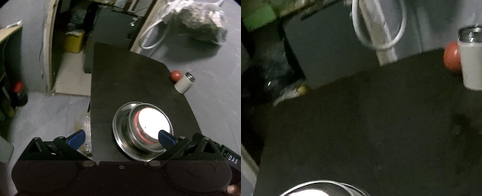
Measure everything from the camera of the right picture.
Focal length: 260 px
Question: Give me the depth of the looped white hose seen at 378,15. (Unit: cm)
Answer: 88.3 cm.

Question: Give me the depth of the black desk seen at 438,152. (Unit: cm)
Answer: 34.8 cm.

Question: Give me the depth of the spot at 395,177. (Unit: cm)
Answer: 33.0 cm.

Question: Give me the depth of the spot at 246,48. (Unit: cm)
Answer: 200.0 cm.

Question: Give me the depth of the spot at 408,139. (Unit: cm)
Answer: 39.2 cm.

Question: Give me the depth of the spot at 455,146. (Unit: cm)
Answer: 34.6 cm.

